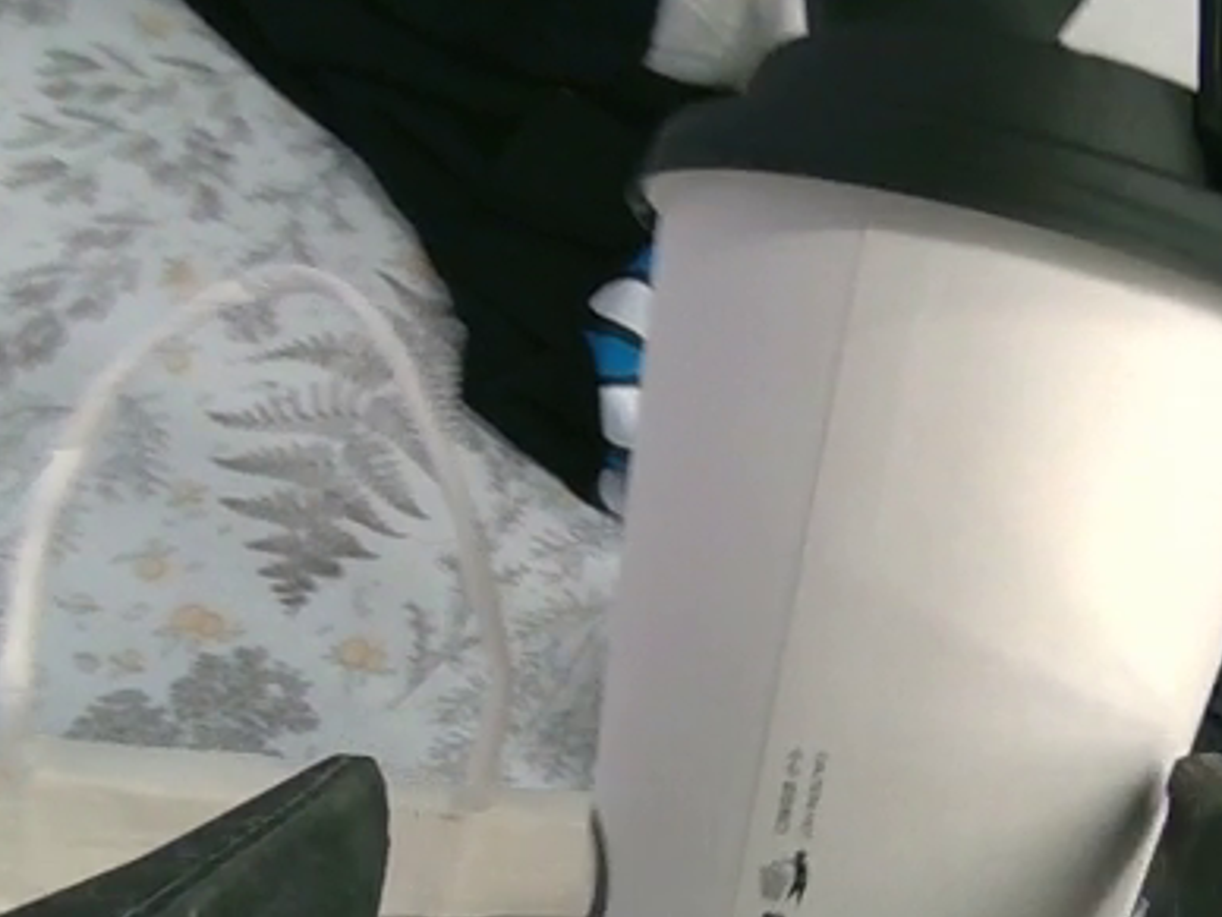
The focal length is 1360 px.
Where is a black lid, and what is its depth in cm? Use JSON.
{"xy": [1015, 127], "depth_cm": 13.0}
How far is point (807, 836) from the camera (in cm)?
14.2
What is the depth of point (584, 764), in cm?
51.9
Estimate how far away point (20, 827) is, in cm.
23.1
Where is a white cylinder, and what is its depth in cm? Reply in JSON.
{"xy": [968, 433], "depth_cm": 13.3}
